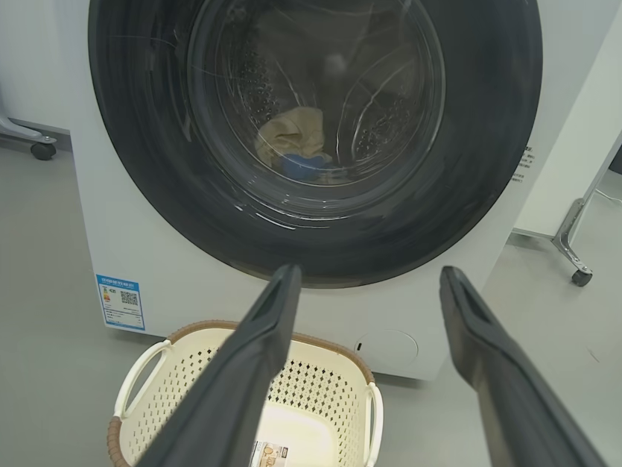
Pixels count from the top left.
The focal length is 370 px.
1. please estimate depth for the point at column 207, row 71
Answer in centimetres.
43.7 cm.
2. please estimate depth for the point at column 295, row 225
Answer in centimetres.
48.8 cm.
3. please estimate depth for the point at column 404, row 111
Answer in centimetres.
42.7 cm.
4. please estimate depth for the point at column 374, row 293
Answer in centimetres.
54.2 cm.
5. please estimate depth for the point at column 329, row 352
Answer in centimetres.
52.8 cm.
6. please estimate depth for the point at column 564, row 191
Answer in centimetres.
108.1 cm.
7. Please tell me the depth of the point at column 11, row 358 as seen from the camera. Answer in centimetres.
61.8 cm.
